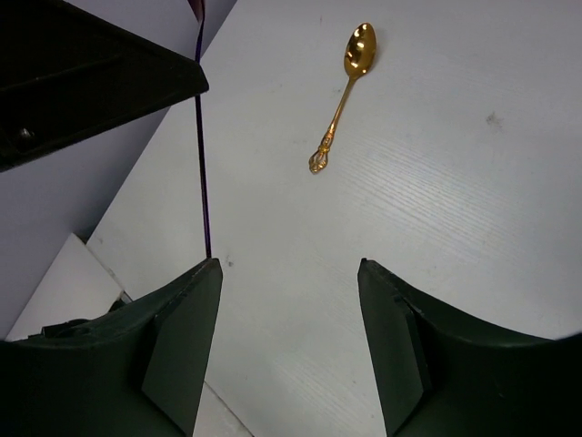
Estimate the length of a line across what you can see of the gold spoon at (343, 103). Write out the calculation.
Actual size ≈ 19.3 cm
Edge pixels: (322, 168), (369, 24)
Size in the image = sqrt((369 - 322)^2 + (168 - 24)^2) = 151 px
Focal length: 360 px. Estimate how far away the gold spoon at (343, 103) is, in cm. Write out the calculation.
Distance from the camera = focal length * actual size / size in the image = 360 * 19.3 / 151 = 46.0 cm
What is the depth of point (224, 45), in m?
0.610
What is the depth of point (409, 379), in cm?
8.2
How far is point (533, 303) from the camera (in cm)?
32.3
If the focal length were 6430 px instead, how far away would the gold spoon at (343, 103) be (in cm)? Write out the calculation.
Distance from the camera = focal length * actual size / size in the image = 6430 * 19.3 / 151 = 821.8 cm
